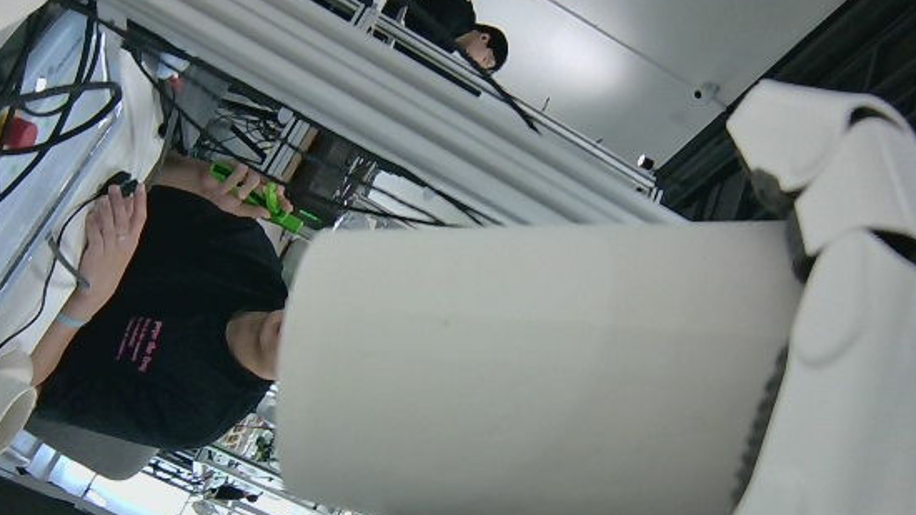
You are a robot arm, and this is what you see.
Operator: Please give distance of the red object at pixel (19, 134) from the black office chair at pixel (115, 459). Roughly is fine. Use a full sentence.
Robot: The segment joining the red object at pixel (19, 134) and the black office chair at pixel (115, 459) has a length of 39 inches.
